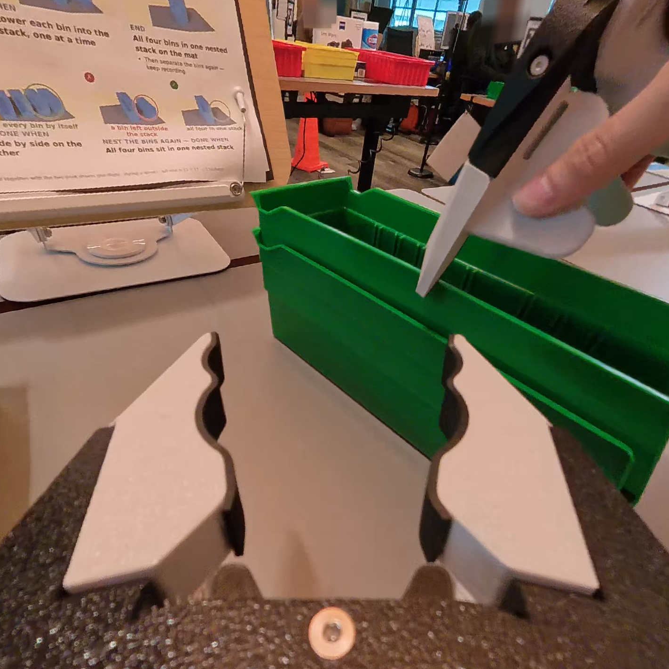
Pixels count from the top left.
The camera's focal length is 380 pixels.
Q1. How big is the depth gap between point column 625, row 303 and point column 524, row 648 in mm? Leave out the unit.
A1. 180

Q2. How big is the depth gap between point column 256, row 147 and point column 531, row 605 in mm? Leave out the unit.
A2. 337

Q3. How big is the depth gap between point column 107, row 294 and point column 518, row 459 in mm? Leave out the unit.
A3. 314

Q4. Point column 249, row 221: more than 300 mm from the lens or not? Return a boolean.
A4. True

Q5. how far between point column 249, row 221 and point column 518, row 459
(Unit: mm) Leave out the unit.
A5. 571

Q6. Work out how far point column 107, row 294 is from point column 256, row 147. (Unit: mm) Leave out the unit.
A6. 210

